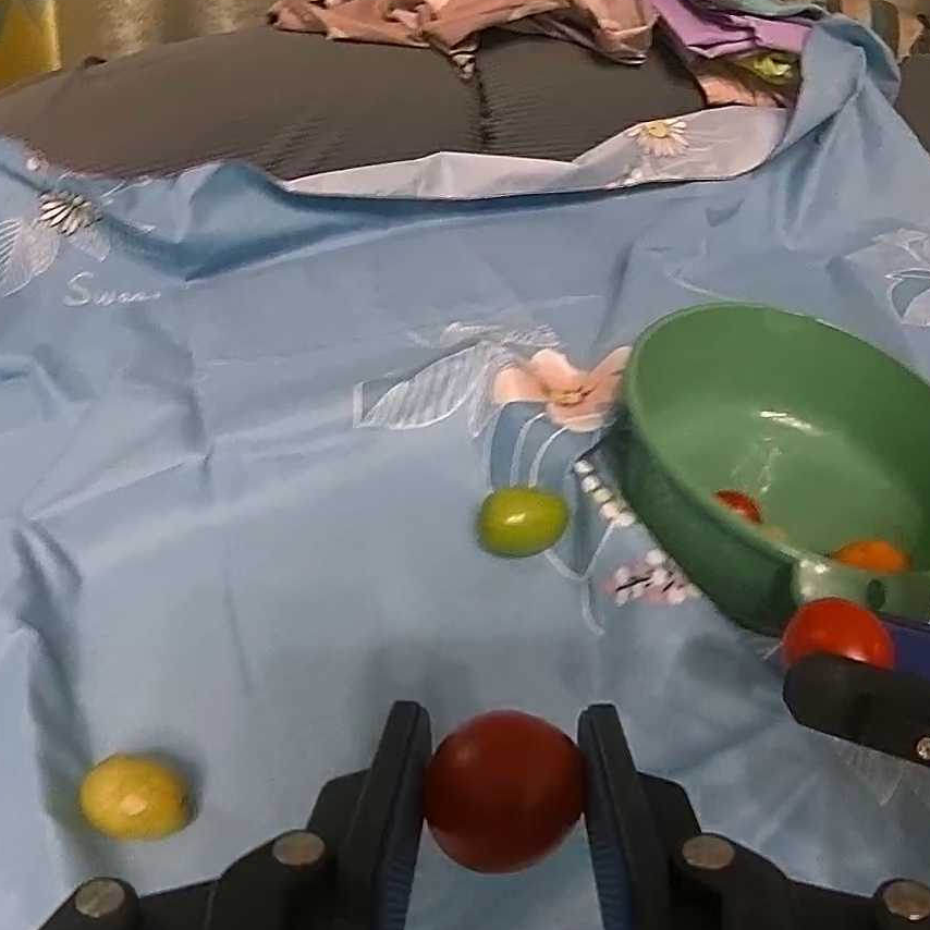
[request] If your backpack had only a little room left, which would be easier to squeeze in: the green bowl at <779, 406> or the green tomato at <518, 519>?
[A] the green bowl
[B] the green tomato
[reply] B
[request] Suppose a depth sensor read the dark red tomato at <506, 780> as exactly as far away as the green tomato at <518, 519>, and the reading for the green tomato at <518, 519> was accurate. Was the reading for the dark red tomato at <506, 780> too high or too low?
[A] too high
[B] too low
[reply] A
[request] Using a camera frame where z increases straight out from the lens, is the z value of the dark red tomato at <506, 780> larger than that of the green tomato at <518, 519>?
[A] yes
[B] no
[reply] B
